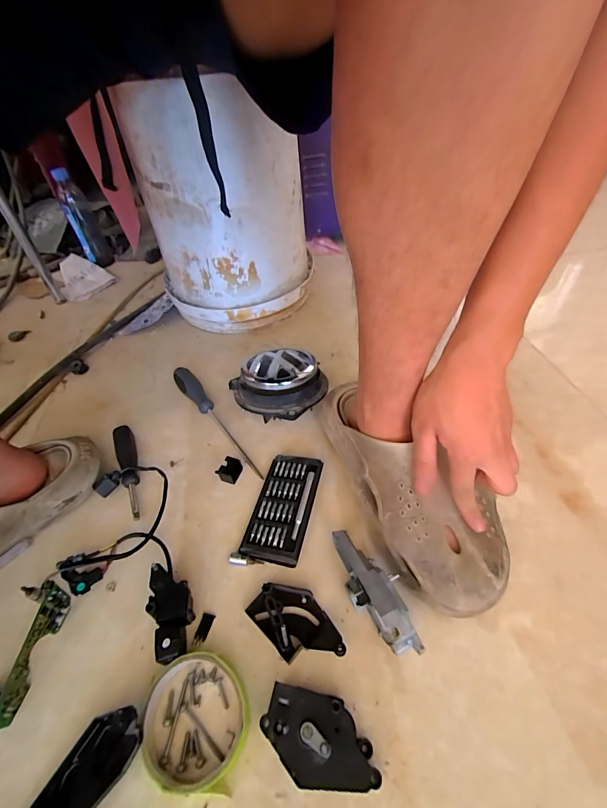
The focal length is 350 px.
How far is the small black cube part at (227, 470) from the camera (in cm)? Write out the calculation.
Opposite edges: (239, 459), (222, 481)
Actual size ≈ 3.5 cm
Size in the image = sqrt((239 - 222)^2 + (481 - 459)^2) = 28 px
Depth = focal length * actual size / size in the image = 350 * 3.5 / 28 = 43.8 cm
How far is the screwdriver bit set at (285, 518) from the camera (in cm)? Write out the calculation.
Opposite edges: (296, 456), (266, 562)
Actual size ≈ 12.7 cm
Size in the image = sqrt((296 - 266)^2 + (562 - 456)^2) = 110 px
Depth = focal length * actual size / size in the image = 350 * 12.7 / 110 = 40.4 cm
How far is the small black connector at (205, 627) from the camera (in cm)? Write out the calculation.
Opposite edges: (209, 612), (195, 647)
Actual size ≈ 3.5 cm
Size in the image = sqrt((209 - 195)^2 + (647 - 612)^2) = 38 px
Depth = focal length * actual size / size in the image = 350 * 3.5 / 38 = 32.2 cm
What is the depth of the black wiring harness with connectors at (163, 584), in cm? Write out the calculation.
Opposite edges: (70, 557), (182, 656)
Actual size ≈ 15.8 cm
Size in the image = sqrt((182 - 70)^2 + (656 - 557)^2) = 149 px
Depth = focal length * actual size / size in the image = 350 * 15.8 / 149 = 37.1 cm
